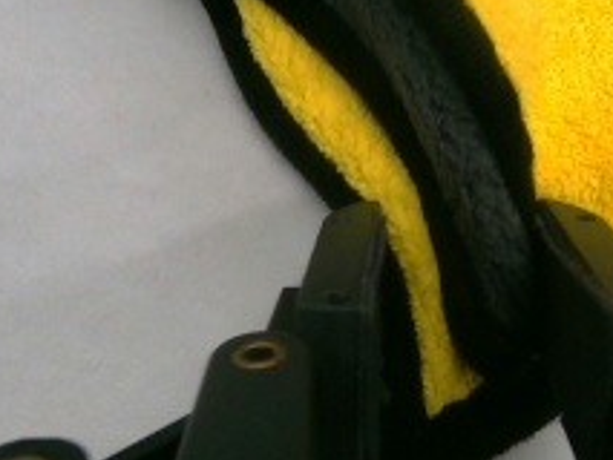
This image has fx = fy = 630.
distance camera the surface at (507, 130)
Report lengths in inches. It's about 3.8 in away.
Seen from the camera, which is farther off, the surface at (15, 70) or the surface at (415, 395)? That's the surface at (15, 70).
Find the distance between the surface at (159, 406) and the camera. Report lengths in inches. About 4.2 in.
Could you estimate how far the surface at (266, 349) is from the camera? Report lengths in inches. Estimated at 2.8 in.
